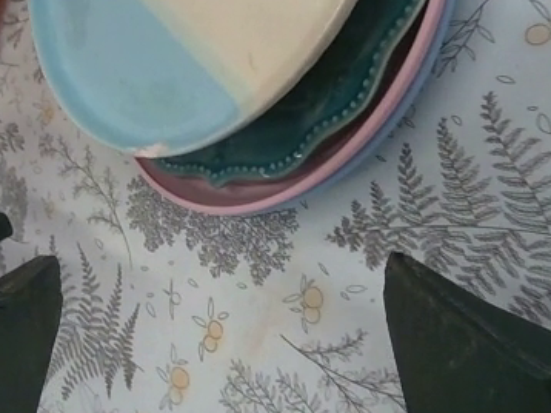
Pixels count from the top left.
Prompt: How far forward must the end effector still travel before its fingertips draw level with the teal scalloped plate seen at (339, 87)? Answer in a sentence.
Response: Ignoring sideways offset, the teal scalloped plate is ahead of the fingertips along the approach axis by 9.2 cm.

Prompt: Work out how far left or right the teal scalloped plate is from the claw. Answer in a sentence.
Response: Laterally, the teal scalloped plate lies away from the gripper tips by 4.2 cm to the right.

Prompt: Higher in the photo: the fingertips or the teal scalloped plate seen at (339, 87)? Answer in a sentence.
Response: The teal scalloped plate seen at (339, 87) is higher in the photo.

